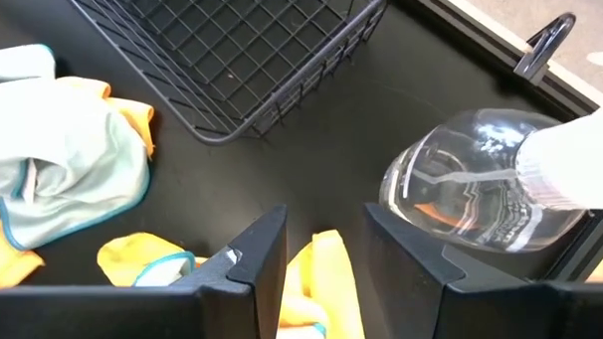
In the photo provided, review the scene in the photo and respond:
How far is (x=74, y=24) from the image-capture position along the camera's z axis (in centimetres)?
38.0

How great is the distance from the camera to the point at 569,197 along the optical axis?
0.11 meters

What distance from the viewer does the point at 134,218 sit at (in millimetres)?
343

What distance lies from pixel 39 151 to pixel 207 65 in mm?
177

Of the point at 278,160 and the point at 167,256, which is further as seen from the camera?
the point at 278,160

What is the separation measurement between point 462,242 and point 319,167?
0.17 metres

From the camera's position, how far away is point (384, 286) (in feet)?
0.29

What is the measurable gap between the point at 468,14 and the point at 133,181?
1.245 feet

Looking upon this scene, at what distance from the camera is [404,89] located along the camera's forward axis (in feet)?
1.10

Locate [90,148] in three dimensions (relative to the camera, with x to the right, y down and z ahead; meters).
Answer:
(-0.199, -0.020, 0.302)

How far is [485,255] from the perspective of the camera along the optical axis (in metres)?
0.31

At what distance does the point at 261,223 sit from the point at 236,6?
344 mm

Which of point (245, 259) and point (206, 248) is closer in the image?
point (245, 259)

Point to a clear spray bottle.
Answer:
(482,183)

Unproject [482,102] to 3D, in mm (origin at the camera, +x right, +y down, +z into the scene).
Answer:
(185, -68, 328)

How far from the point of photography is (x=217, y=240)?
334 millimetres

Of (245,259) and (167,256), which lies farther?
(167,256)

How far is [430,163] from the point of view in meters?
0.19
